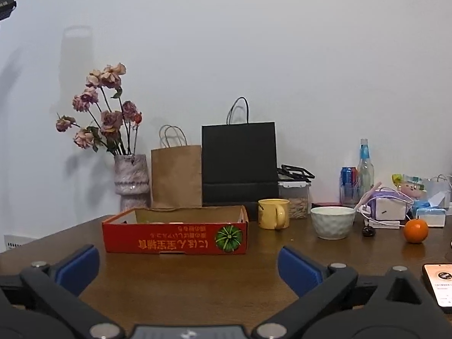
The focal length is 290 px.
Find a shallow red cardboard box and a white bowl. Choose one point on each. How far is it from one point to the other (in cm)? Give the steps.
Shallow red cardboard box: pixel (176, 234), depth ≈ 60.8 cm
White bowl: pixel (332, 222), depth ≈ 61.4 cm
Gap in the image plane ≈ 37.0 cm
Depth gap = 61.4 − 60.8 = 0.6 cm
Total distance = √(gap in the image plane² + depth gap²) = √(37.0² + 0.6²) = 37.0 cm
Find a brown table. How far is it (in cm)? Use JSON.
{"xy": [189, 280], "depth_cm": 47.1}
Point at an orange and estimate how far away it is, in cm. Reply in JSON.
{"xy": [415, 231], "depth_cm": 49.3}
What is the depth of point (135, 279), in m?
0.48
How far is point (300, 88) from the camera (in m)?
0.97
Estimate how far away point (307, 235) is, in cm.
69.7
